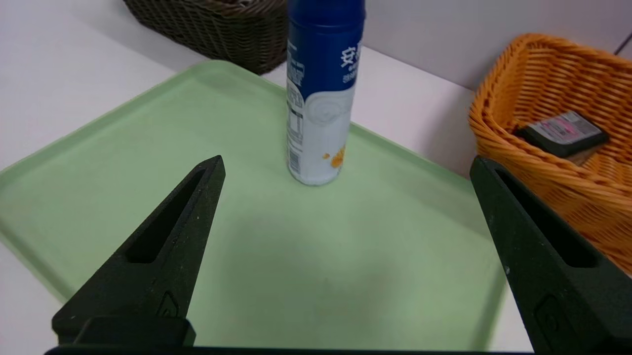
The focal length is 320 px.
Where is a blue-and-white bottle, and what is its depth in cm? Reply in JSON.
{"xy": [321, 93], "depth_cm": 21.1}
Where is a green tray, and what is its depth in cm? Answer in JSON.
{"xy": [148, 162], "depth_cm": 29.7}
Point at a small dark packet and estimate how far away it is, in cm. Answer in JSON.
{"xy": [563, 132], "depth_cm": 27.5}
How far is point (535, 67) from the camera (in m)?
0.329
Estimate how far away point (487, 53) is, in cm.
36.8
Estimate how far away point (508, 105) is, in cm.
33.5
